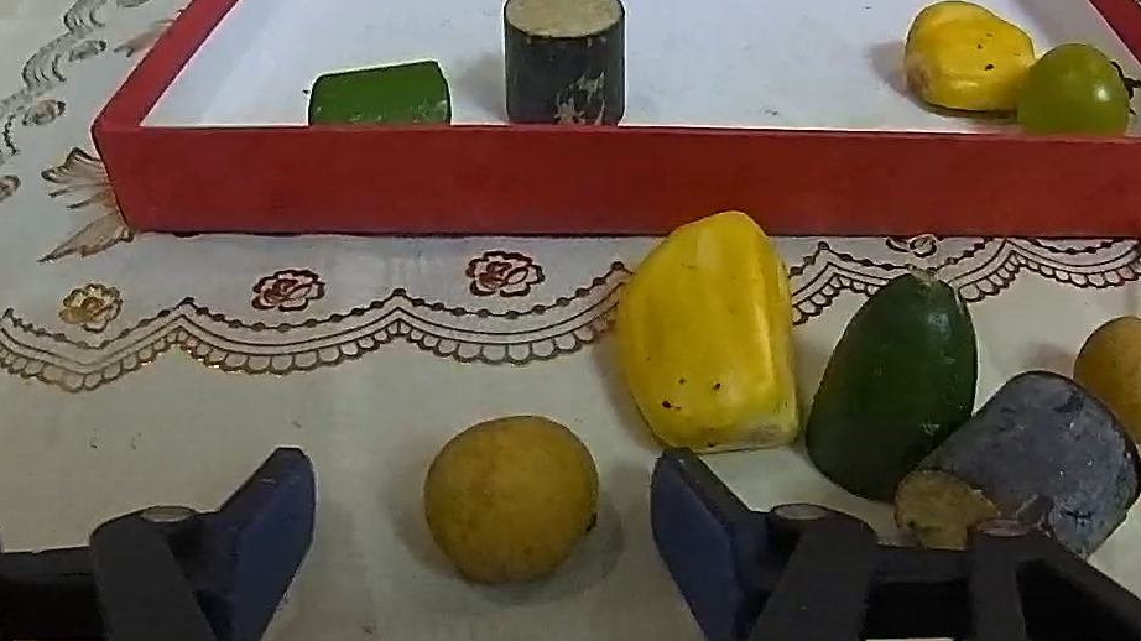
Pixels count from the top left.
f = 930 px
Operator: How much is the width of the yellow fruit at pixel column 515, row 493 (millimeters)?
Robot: 29 millimeters
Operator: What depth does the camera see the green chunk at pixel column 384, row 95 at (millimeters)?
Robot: 230 millimeters
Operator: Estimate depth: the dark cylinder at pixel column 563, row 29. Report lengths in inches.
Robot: 9.6 inches
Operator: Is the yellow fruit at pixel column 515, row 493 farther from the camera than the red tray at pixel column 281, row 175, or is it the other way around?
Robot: The red tray
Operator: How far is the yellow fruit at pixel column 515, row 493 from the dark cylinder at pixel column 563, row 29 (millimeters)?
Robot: 139 millimeters
